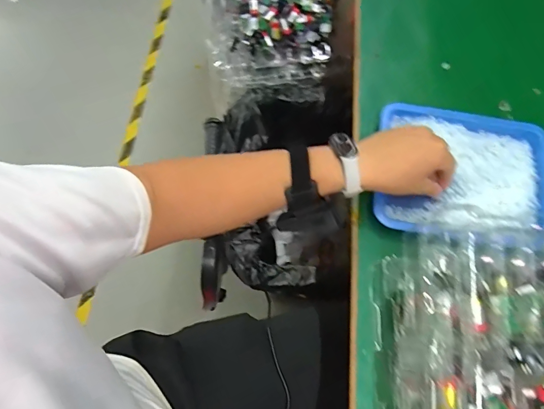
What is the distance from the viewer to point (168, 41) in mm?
1454

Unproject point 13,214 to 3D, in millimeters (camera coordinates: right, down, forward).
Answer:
(-155, 6, 241)

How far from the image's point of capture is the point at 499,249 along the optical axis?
0.358 metres

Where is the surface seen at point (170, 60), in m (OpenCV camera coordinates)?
(-0.374, -0.534, 1.465)

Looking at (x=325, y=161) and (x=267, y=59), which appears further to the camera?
(x=267, y=59)

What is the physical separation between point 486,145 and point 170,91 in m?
1.241

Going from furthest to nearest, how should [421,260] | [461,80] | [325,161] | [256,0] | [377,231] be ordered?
[461,80]
[256,0]
[377,231]
[325,161]
[421,260]

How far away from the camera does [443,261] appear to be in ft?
1.196

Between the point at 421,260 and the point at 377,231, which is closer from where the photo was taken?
the point at 421,260

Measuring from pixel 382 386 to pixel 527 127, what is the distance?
15.05 inches

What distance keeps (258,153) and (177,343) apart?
0.285 metres

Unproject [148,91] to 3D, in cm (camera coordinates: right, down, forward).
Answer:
(-46.1, -42.1, 148.0)

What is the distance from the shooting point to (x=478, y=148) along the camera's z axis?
501 mm

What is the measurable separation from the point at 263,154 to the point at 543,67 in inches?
32.46

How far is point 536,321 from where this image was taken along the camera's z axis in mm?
345

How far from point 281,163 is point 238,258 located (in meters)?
0.272

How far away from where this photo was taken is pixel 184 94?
150.5cm

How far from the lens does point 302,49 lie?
824 mm

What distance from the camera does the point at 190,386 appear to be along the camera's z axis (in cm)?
50.1

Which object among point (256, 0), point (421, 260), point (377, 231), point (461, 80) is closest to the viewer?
point (421, 260)

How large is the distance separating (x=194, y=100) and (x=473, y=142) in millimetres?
1224

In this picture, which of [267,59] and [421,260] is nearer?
[421,260]

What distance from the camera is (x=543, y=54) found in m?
0.862
